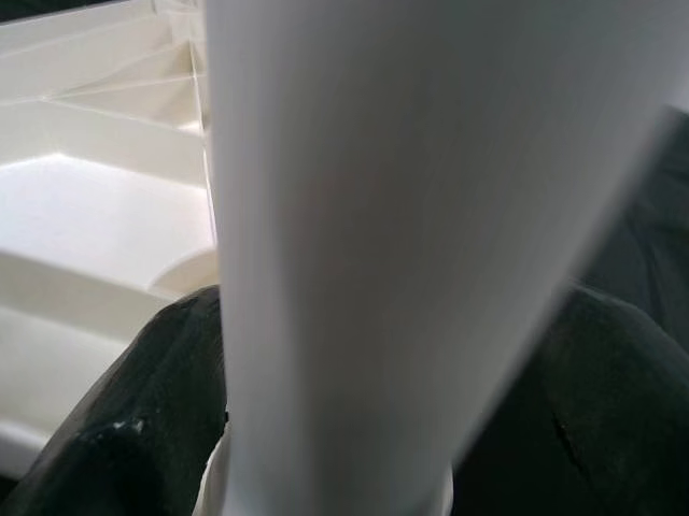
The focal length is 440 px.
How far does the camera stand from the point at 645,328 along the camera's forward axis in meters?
0.070

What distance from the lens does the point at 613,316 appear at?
2.85 inches

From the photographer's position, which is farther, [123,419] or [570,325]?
[570,325]

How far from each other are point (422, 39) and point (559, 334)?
5.7cm

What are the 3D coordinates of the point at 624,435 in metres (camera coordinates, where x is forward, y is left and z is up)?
(0.066, -0.043, -0.028)

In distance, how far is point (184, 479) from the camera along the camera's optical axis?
66 millimetres

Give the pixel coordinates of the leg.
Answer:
(366, 216)

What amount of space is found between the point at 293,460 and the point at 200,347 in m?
0.023

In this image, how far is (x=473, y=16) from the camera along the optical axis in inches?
2.47

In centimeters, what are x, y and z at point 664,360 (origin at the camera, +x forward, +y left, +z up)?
(6.4, -4.8, -1.6)

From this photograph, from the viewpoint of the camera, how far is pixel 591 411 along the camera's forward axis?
73 millimetres

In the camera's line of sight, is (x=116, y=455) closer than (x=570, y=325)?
Yes

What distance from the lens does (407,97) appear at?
65 mm

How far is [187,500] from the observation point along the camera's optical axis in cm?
6.6

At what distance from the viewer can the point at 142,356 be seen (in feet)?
0.213

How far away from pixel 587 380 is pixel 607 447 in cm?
1.1
